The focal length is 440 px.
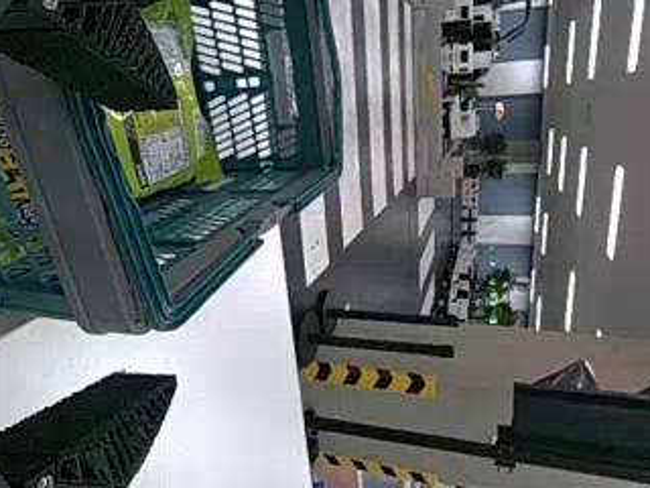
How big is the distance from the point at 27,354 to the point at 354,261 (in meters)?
3.410

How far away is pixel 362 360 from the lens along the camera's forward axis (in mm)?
2755

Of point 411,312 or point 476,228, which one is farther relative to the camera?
point 476,228

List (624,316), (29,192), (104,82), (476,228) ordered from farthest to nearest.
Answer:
(476,228), (624,316), (29,192), (104,82)

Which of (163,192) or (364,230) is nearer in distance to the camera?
(163,192)

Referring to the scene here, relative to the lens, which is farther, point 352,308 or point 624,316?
point 624,316

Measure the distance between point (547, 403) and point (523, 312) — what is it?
12834 mm

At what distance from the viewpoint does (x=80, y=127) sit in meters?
0.171

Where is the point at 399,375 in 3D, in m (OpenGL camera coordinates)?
(0.431, -0.757, -2.531)

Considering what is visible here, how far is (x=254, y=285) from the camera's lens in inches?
24.14

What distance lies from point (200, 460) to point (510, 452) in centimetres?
140.3

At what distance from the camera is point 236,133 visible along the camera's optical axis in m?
0.474

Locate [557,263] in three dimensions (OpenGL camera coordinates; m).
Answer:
(5.192, -0.429, -9.581)

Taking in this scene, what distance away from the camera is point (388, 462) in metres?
2.686

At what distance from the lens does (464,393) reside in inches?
95.08

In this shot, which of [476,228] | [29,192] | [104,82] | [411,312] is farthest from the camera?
[476,228]

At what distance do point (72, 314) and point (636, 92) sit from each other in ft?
20.899

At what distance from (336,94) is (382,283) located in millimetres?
4352

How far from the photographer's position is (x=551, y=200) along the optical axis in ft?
35.946

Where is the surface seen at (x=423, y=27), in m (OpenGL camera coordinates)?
(1.416, 3.109, -6.218)

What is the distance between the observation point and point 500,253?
14.134 m

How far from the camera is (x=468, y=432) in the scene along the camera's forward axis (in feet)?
8.076

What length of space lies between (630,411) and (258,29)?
175.1cm
